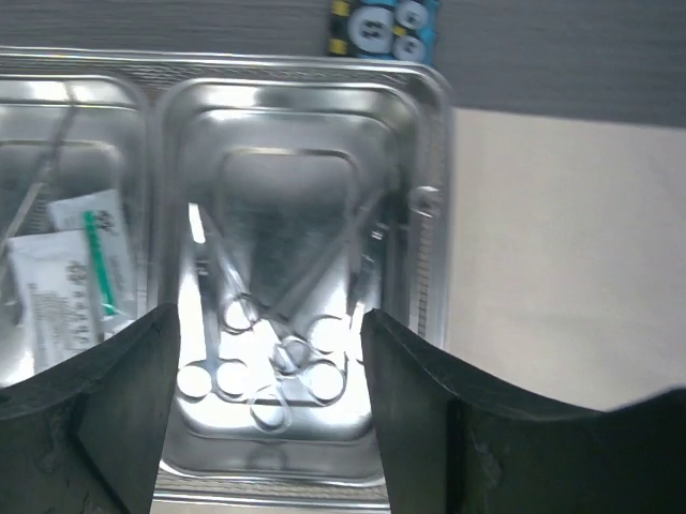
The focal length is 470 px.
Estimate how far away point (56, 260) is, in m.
0.312
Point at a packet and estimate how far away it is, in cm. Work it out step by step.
Pixel: (48, 256)
Opposite edges: (23, 305), (90, 294)
Apparent size = sqrt((90 - 23)^2 + (305 - 294)^2) = 68 px
Actual size ≈ 4.6 cm
Distance = focal length * actual size / apparent size = 470 * 4.6 / 68 = 31.8 cm
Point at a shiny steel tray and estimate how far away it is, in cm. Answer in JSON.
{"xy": [298, 144], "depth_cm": 31.8}
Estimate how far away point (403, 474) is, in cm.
10.0
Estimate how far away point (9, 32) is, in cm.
31.7
